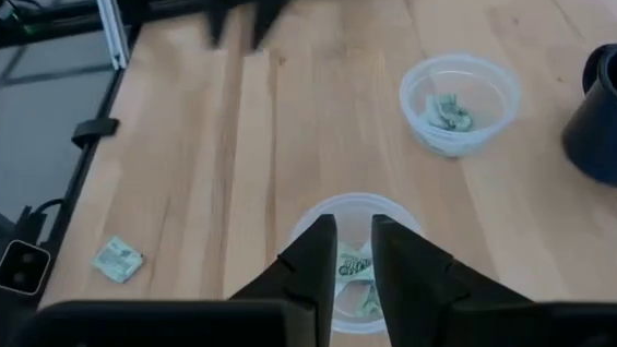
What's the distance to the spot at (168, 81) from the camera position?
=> 0.485 m
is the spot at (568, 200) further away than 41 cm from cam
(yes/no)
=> No
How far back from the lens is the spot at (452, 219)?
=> 0.315 m
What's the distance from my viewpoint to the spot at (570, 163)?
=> 0.324 m
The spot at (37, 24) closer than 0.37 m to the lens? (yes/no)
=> No
